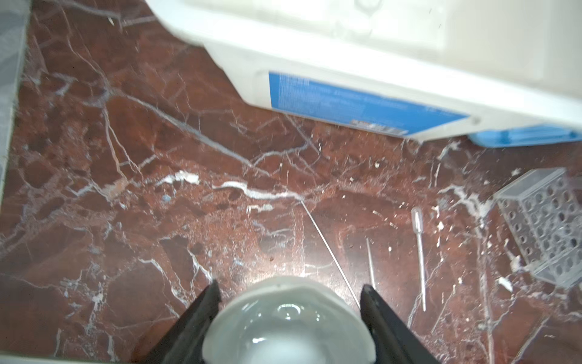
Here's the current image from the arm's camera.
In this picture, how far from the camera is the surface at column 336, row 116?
It's roughly 24.6 cm from the lens.
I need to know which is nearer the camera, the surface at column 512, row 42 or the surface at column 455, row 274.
Closer: the surface at column 512, row 42
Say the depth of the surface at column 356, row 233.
Approximately 29.1 cm.
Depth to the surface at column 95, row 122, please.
The surface at column 95, row 122 sits about 26.6 cm away.
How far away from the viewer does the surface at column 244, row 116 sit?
That's 28.1 cm.
